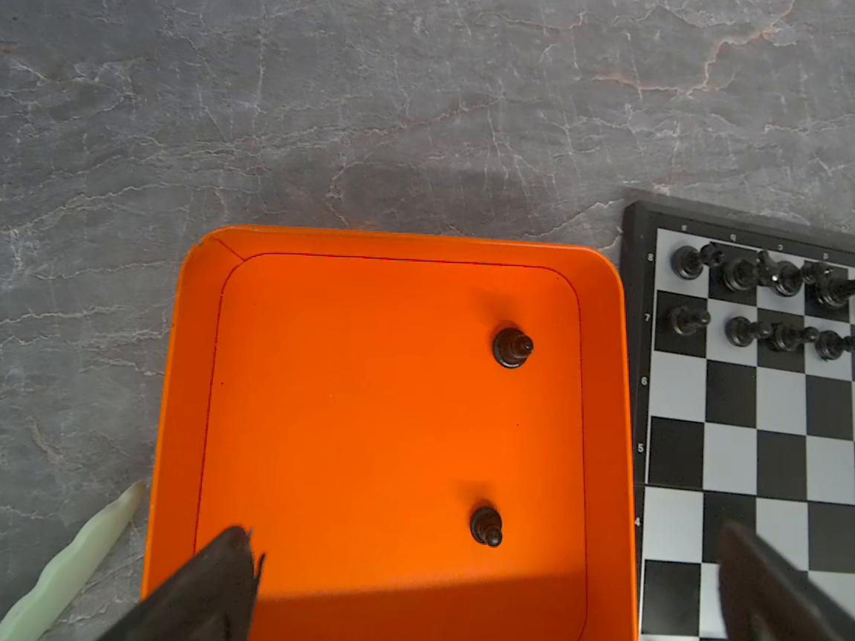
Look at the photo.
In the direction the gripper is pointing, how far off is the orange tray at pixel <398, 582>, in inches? approximately 3.4 in
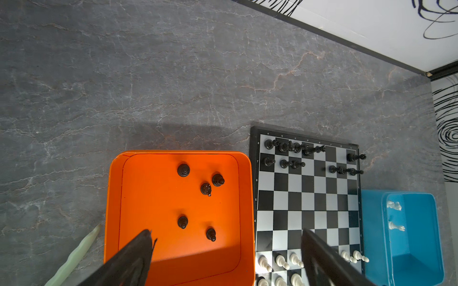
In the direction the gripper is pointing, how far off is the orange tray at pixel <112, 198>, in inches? approximately 3.4 in
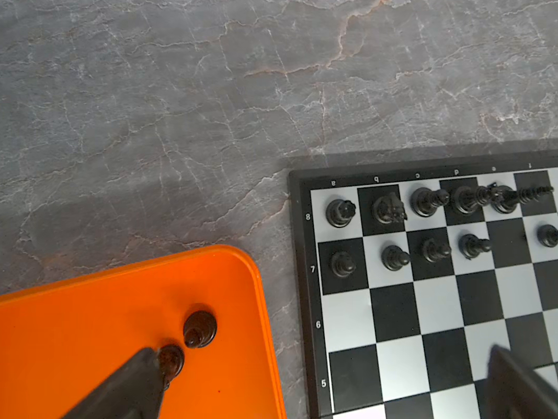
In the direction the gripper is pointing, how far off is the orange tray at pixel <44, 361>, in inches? approximately 2.9 in
